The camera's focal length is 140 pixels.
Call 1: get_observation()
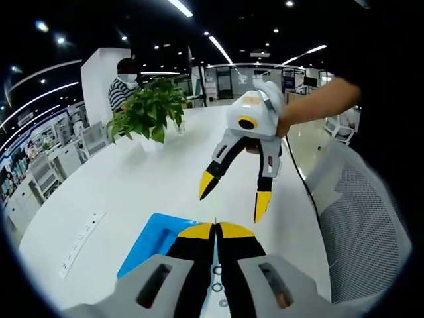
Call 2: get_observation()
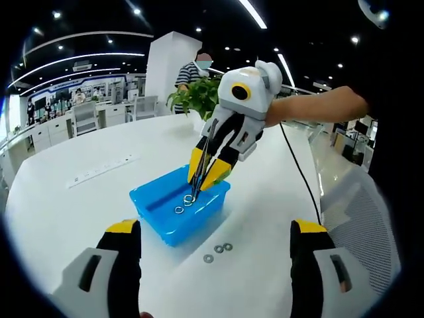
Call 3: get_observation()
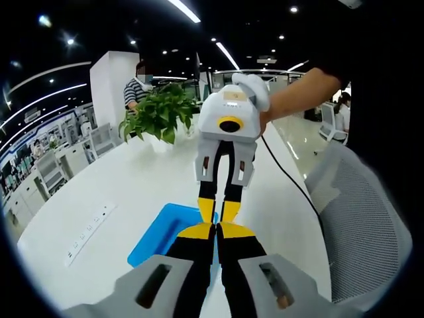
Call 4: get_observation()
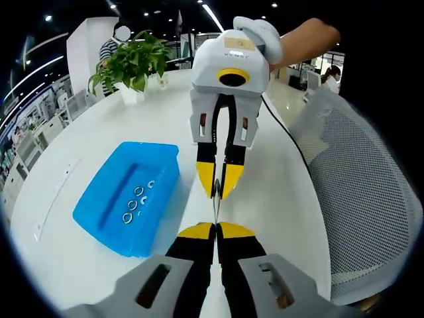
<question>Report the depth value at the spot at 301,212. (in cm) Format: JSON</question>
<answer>{"estimate_cm": 17.4}</answer>
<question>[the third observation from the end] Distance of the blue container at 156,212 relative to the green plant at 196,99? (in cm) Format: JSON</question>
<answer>{"estimate_cm": 55.7}</answer>
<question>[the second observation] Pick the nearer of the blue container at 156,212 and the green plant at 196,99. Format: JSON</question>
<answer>{"estimate": "blue container"}</answer>
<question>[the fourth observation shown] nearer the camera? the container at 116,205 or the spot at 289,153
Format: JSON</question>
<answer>{"estimate": "container at 116,205"}</answer>
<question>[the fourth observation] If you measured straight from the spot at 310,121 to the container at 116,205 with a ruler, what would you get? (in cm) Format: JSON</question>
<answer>{"estimate_cm": 46.5}</answer>
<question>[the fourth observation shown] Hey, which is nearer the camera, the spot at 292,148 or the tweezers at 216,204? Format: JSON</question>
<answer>{"estimate": "tweezers at 216,204"}</answer>
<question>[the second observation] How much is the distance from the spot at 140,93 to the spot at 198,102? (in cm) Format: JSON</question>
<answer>{"estimate_cm": 525.8}</answer>
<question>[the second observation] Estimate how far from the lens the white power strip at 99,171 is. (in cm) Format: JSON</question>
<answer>{"estimate_cm": 32.6}</answer>
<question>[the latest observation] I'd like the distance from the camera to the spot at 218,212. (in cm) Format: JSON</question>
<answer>{"estimate_cm": 18.3}</answer>
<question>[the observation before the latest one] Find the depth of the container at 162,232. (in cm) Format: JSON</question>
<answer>{"estimate_cm": 26.1}</answer>
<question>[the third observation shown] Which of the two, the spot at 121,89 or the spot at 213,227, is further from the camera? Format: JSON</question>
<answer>{"estimate": "spot at 121,89"}</answer>
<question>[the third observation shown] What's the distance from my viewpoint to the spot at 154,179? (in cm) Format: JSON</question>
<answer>{"estimate_cm": 48.0}</answer>
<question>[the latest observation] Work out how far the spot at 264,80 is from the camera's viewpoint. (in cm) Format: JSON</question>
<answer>{"estimate_cm": 10.4}</answer>
